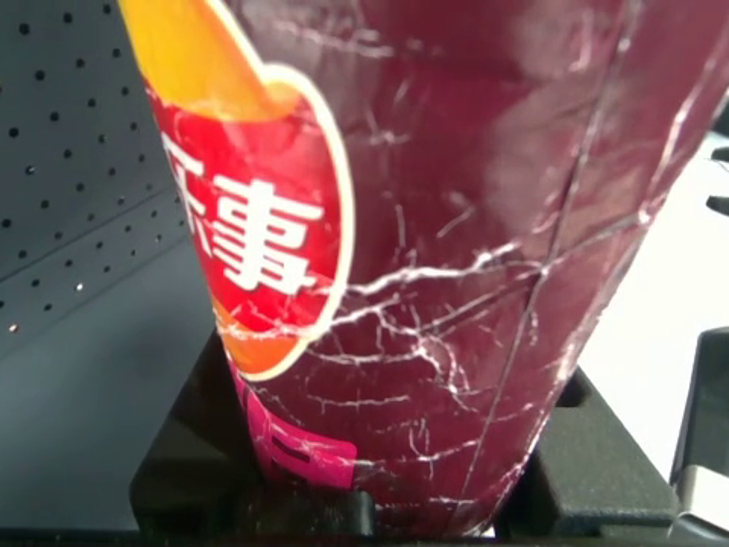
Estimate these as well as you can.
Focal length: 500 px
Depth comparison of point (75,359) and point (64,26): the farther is point (75,359).
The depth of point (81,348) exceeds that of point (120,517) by 7 centimeters.
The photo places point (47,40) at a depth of 25 centimeters.
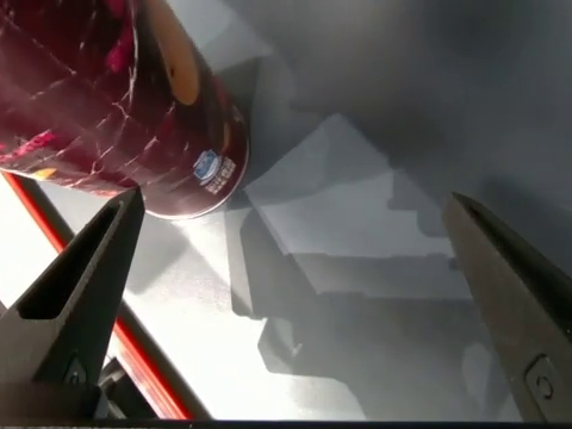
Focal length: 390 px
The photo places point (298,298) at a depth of 18 centimeters.
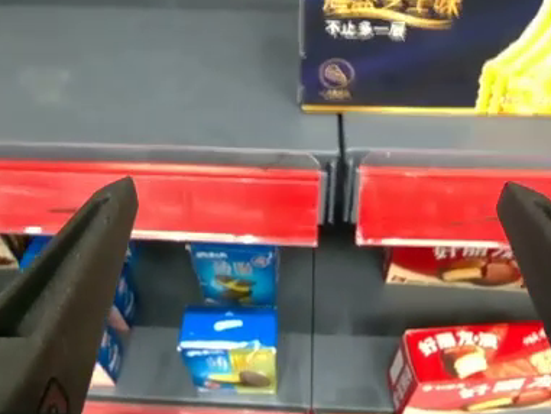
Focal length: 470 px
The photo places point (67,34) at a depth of 31 centimeters.
